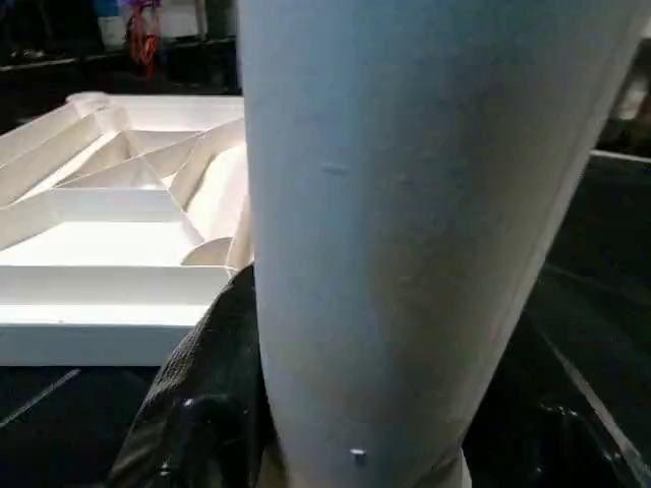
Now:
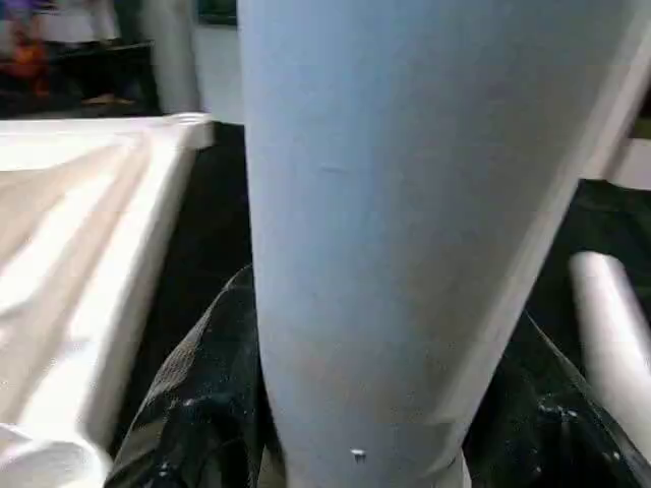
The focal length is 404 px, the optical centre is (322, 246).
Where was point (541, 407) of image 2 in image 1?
on the gripper
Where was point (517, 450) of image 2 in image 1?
on the gripper
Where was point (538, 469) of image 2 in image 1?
on the gripper
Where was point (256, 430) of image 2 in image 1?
on the gripper
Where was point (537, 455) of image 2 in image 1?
on the gripper
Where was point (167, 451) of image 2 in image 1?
on the gripper
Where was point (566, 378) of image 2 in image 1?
on the gripper
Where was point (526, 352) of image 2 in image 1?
on the gripper
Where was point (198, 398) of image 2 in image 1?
on the gripper
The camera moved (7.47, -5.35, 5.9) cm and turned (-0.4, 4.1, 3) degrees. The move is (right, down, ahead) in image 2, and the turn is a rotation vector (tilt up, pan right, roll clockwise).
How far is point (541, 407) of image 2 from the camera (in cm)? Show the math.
Match in image 1: it moves with the camera, so can't triangulate
Depth: about 6.2 cm
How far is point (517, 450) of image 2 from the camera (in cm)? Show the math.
Match in image 1: it moves with the camera, so can't triangulate
Depth: about 6.5 cm
